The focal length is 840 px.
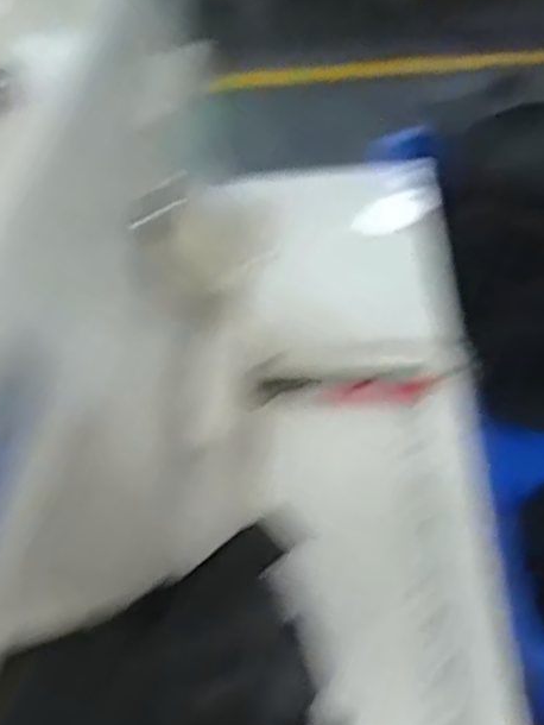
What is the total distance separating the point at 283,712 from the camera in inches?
13.49

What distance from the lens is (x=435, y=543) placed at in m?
0.398

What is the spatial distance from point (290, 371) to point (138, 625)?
0.544ft

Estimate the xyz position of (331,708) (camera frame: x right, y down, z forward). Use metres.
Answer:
(0.025, 0.143, 0.343)

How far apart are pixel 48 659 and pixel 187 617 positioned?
0.063 meters

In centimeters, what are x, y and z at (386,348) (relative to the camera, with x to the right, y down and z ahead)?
(6.8, -0.8, 49.6)

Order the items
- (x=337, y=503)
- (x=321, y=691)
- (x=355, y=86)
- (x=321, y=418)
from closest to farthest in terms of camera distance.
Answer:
(x=321, y=691), (x=337, y=503), (x=321, y=418), (x=355, y=86)

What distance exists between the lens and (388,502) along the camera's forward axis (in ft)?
1.378

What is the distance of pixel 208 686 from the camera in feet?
1.167

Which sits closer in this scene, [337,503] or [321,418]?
[337,503]

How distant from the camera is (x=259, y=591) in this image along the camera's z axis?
38.4 centimetres

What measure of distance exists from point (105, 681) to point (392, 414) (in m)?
0.199

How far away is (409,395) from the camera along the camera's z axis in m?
0.465

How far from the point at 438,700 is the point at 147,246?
0.750ft

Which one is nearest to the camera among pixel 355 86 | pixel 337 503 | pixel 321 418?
pixel 337 503

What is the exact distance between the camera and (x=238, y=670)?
0.358 m

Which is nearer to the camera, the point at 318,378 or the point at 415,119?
the point at 318,378

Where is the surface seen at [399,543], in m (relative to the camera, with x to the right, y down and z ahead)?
(0.062, 0.088, 0.401)

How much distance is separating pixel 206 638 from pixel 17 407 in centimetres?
17.0

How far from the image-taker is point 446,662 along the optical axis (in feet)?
1.159

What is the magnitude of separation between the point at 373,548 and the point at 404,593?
0.028 metres

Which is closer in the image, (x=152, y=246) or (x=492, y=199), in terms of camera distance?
(x=152, y=246)

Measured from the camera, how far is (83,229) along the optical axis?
34.0 centimetres
